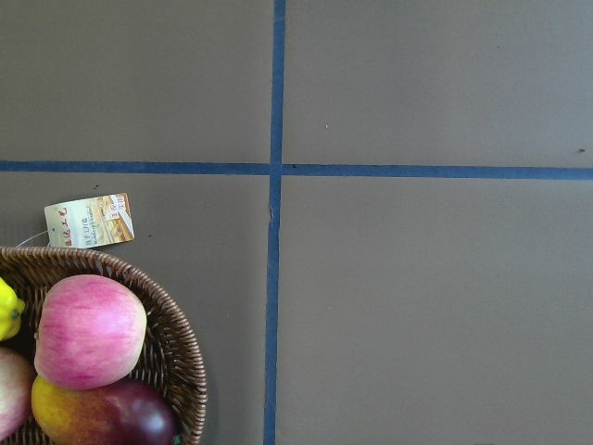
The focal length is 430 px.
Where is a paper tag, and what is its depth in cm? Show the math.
Pixel: (94, 222)
Opposite edges: (48, 229), (129, 216)
Size in the image = √((129 − 48)² + (229 − 216)²) = 82 px
Physical size ≈ 7.0 cm
Depth = focal length × physical size / size in the image = 430 × 7.0 / 82 = 36.7 cm
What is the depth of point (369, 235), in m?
0.369
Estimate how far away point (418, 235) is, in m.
0.368
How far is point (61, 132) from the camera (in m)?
0.381
